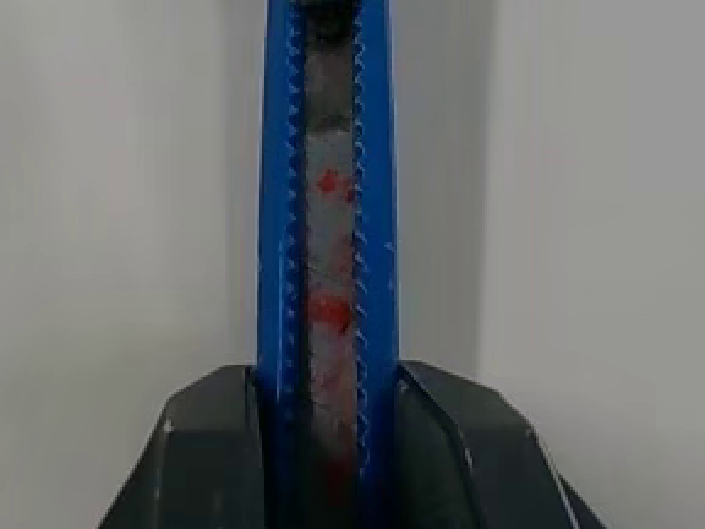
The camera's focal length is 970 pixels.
In camera coordinates, the blue cutter at column 326, row 162 has a depth of 101 millimetres.
Seen from the camera, the spot at pixel column 441, row 282 lies at a depth of 110 millimetres.
Between the spot at pixel column 478, row 417 and the spot at pixel column 104, row 155, the one lying at greater depth is the spot at pixel column 104, row 155.
The estimated depth of the spot at pixel column 170, row 295 from the camera is 111 millimetres.
